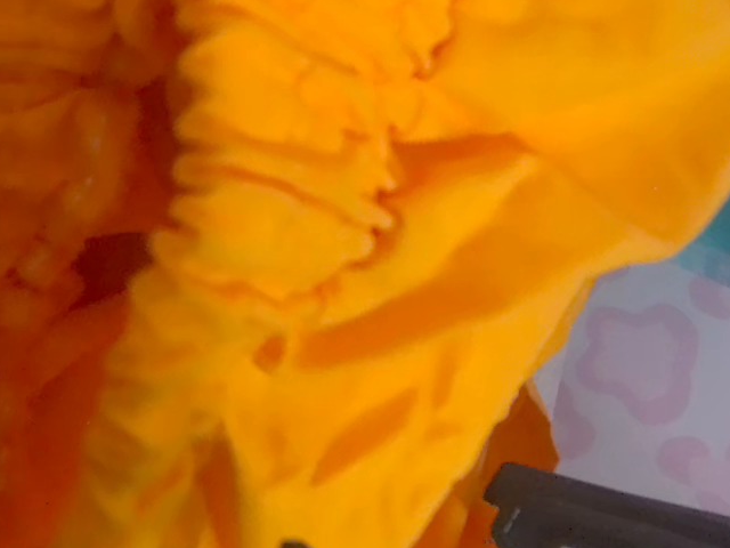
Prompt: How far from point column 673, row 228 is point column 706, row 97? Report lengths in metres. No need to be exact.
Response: 0.02

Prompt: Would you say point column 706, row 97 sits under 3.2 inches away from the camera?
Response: no

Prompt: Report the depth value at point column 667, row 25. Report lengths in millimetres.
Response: 140

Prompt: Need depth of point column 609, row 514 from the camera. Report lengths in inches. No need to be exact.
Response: 10

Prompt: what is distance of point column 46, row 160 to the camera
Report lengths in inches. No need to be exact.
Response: 3

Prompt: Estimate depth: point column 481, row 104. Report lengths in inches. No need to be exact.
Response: 5

